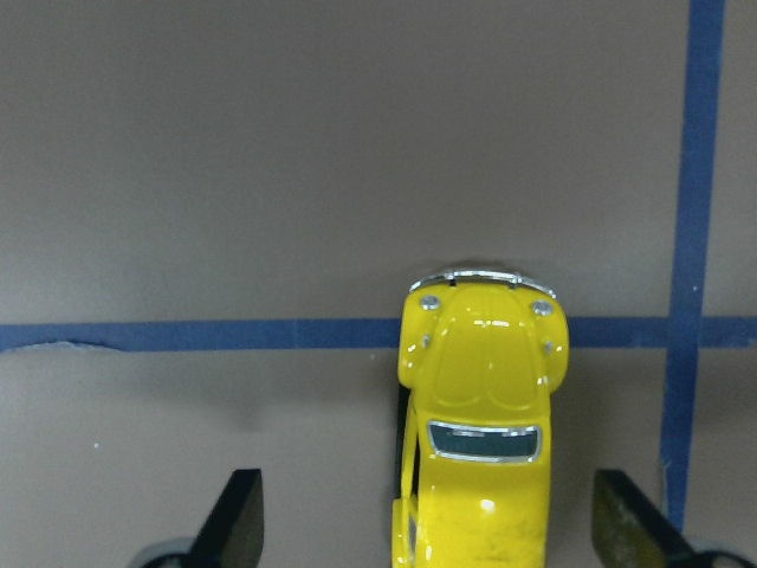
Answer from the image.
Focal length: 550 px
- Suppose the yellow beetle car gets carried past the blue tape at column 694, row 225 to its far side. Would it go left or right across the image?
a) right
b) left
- a)
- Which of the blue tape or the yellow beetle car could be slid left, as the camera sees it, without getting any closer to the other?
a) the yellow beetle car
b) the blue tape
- a)
